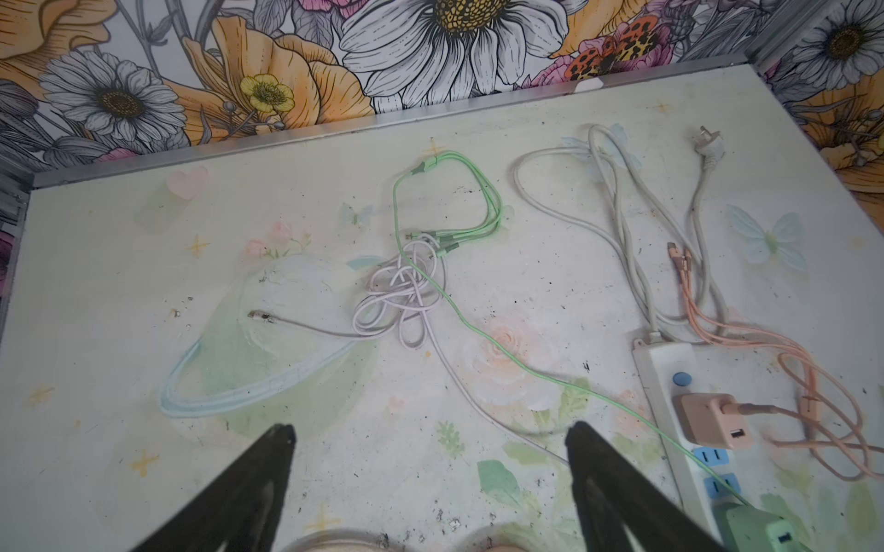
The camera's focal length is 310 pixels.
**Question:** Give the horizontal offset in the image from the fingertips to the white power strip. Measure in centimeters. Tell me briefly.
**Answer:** Looks like 24.9 cm right.

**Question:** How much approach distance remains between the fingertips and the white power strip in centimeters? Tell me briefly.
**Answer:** It's 19.0 cm.

